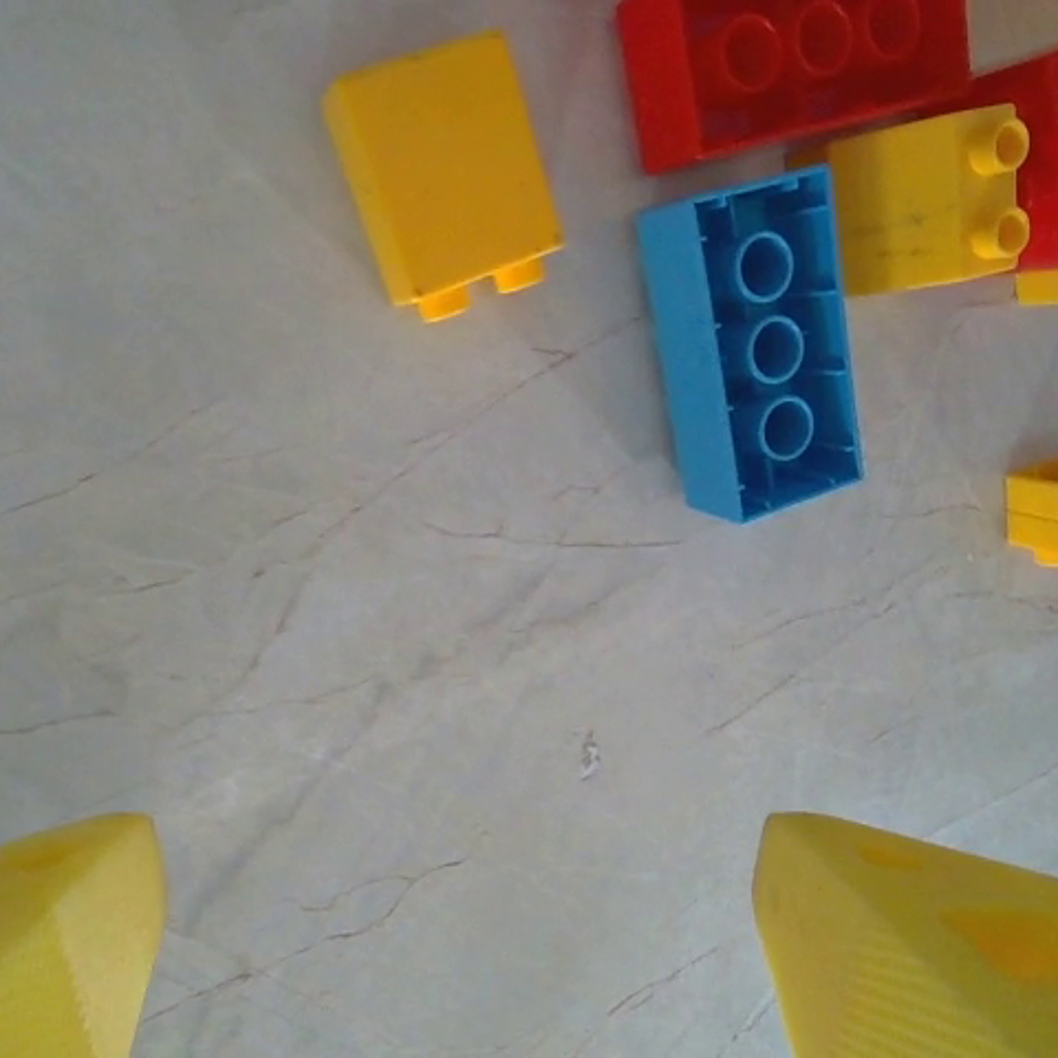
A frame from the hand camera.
### Suppose a straight sweep across the picture passes the loose blue brick @ (752, 342) and then the loose yellow brick @ (444, 168). Does it end on the left or right side?
Options: left | right
left

### If the picture were gradually cropped from its left side, which of the loose yellow brick @ (444, 168) or the loose blue brick @ (752, 342) would survive longer?
Options: the loose yellow brick | the loose blue brick
the loose blue brick

### If every pixel's x were replaced by width minus x, which side would the red brick @ (796, 78) land on, left or right?
Options: right | left
left

